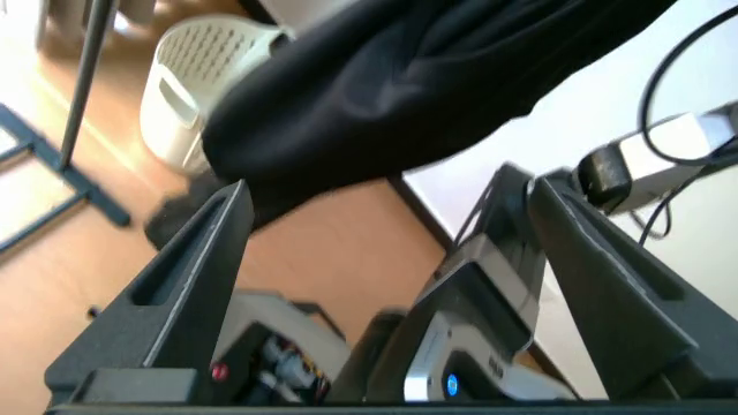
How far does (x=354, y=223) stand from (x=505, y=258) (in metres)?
1.13

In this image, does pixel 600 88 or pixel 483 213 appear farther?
pixel 600 88

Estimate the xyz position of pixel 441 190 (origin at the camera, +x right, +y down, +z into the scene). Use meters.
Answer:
(0.365, -0.086, 1.776)

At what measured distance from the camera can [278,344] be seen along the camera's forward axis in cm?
102.2

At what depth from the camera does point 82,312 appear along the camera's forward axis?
90.6cm

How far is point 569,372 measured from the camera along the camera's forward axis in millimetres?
1981

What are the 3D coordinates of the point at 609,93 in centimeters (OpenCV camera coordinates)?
(81.6, -38.3, 122.4)

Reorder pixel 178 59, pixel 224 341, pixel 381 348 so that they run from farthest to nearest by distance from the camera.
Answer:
pixel 178 59, pixel 224 341, pixel 381 348

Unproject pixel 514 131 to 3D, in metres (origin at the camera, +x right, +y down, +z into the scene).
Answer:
(0.584, -0.298, 1.439)

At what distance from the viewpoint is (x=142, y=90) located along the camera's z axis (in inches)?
47.29

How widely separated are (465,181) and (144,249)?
127.2 cm

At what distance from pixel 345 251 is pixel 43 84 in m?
1.09

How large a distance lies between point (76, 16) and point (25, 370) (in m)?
0.91

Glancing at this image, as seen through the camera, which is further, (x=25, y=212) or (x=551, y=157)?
(x=551, y=157)

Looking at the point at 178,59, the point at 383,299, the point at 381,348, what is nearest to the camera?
the point at 381,348

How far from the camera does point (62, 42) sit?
1084mm

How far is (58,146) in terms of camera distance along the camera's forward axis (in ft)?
3.26

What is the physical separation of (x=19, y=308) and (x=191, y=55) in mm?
802

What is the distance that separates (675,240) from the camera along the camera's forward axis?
131.1 centimetres

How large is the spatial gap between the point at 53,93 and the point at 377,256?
1.23 m

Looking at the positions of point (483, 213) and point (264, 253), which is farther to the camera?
point (264, 253)

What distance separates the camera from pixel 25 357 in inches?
32.12

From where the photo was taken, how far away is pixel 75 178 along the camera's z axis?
98.1cm
